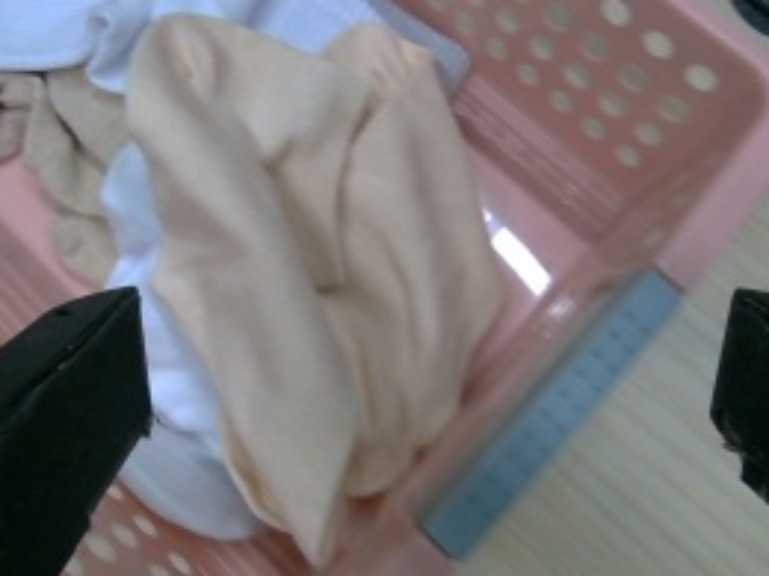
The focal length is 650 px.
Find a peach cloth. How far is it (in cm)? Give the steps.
Pixel: (329, 279)
Edges: (261, 36), (384, 489)
Size in the image = √((384 - 261)² + (489 - 36)²) = 469 px
True size ≈ 14.1 cm
Depth = focal length · true size / size in the image = 650 · 14.1 / 469 = 19.5 cm
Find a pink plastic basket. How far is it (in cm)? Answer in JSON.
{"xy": [631, 113], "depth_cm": 20.4}
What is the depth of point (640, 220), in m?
0.194
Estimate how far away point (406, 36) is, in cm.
23.4
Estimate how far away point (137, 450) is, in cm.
19.5
